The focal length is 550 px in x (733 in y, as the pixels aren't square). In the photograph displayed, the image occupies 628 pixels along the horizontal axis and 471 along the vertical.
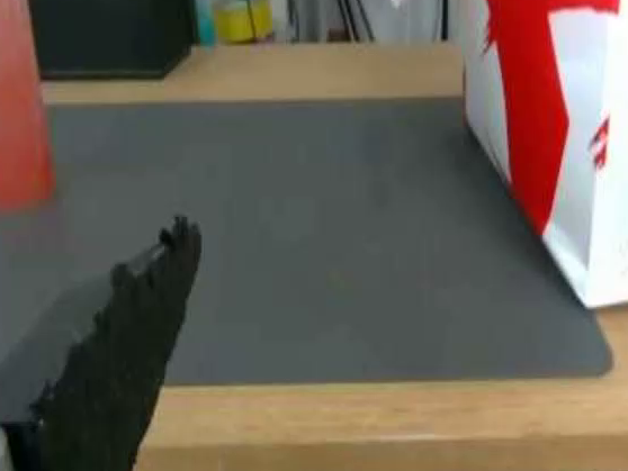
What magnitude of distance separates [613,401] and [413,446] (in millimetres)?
107

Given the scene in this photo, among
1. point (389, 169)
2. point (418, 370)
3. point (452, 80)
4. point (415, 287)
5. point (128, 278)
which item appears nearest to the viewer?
point (128, 278)

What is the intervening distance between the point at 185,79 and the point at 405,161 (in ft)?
1.192

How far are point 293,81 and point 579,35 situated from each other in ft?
1.535

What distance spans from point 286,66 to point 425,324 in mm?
506

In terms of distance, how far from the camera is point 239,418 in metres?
0.283

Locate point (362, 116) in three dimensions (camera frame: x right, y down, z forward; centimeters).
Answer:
(5.6, -9.8, 60.2)

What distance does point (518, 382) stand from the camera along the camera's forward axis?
0.930 feet

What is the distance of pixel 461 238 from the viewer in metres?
0.392

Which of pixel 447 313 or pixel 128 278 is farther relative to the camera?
pixel 447 313

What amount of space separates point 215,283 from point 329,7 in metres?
2.934

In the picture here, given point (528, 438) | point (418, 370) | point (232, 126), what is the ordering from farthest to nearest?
point (232, 126)
point (418, 370)
point (528, 438)

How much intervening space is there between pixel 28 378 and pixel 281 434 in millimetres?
202

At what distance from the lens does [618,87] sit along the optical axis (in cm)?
27.4

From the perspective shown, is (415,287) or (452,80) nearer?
(415,287)

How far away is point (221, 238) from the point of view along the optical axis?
416 millimetres

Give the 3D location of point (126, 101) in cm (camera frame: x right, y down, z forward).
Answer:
(-21.6, -11.7, 67.0)

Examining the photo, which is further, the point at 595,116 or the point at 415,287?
the point at 415,287

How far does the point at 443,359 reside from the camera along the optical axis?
30.1 centimetres

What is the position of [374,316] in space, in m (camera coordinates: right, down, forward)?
(0.038, 0.038, 0.336)

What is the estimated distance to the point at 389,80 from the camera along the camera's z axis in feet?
2.288

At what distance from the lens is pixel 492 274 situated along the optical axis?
357mm

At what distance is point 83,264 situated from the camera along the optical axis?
0.401 metres
